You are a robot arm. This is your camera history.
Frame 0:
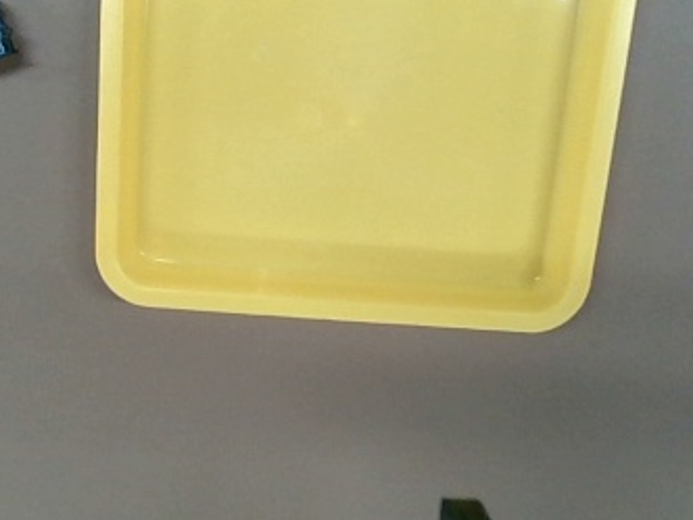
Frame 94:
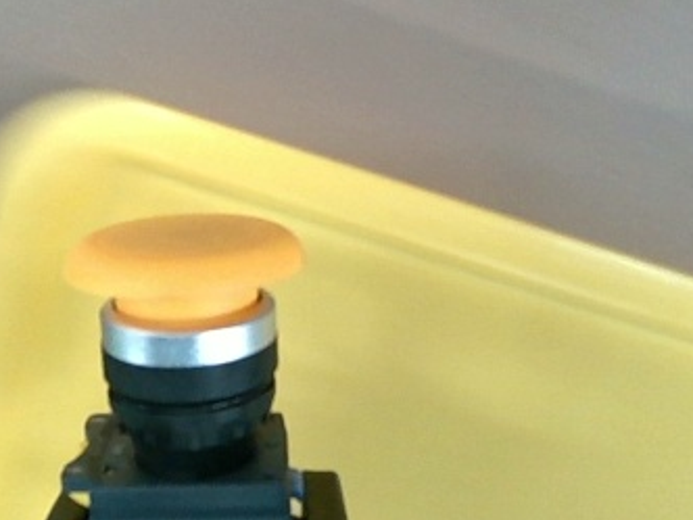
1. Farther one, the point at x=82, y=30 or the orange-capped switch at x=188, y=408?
the point at x=82, y=30
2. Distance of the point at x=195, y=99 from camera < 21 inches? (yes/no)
yes
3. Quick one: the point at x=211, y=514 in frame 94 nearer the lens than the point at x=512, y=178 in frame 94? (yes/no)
yes
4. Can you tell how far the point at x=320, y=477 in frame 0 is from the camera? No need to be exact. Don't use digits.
twenty-four inches
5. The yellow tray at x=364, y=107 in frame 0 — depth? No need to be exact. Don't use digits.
twenty-one inches
